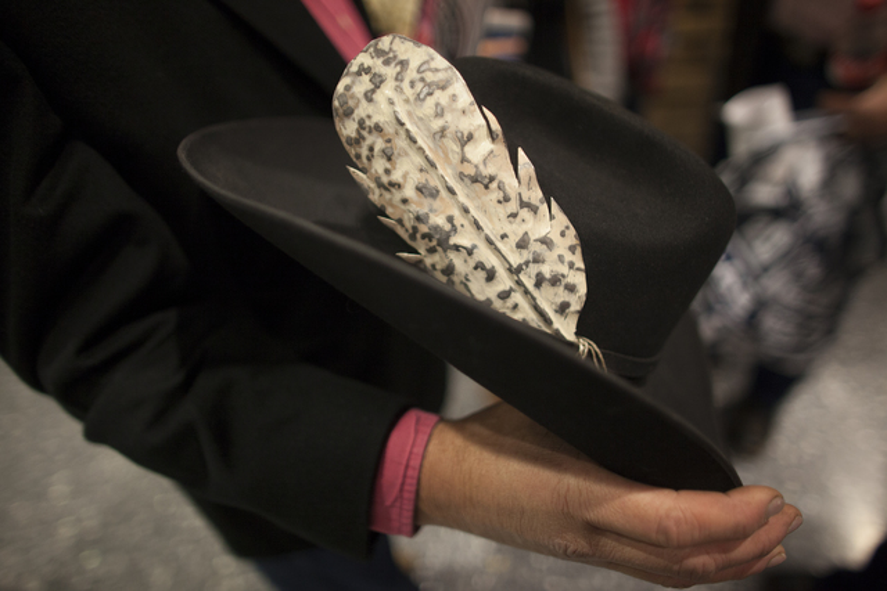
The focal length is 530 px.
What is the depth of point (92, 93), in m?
0.31
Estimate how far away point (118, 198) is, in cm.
31.4
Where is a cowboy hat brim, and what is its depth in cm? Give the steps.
Position in the image: (449, 321)
Opposite edges: (191, 134), (740, 483)
Span in the image = √((740 − 191)² + (483 − 134)²) = 651 px
True span ≈ 30.9 cm
Distance = focal length × true span / span in the image = 530 × 30.9 / 651 = 25.2 cm
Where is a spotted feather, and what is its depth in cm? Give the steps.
Position in the image: (458, 187)
Opposite edges: (355, 60), (577, 339)
Span in the image = √((577 − 355)² + (339 − 60)²) = 357 px
True span ≈ 18.6 cm
Distance = focal length × true span / span in the image = 530 × 18.6 / 357 = 27.6 cm
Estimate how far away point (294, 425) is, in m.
0.32
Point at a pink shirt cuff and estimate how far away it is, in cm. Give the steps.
Position in the image: (401, 474)
Opposite edges: (387, 533), (417, 408)
Span in the image = √((417 − 387)² + (533 − 408)²) = 129 px
True span ≈ 7.7 cm
Distance = focal length × true span / span in the image = 530 × 7.7 / 129 = 31.6 cm
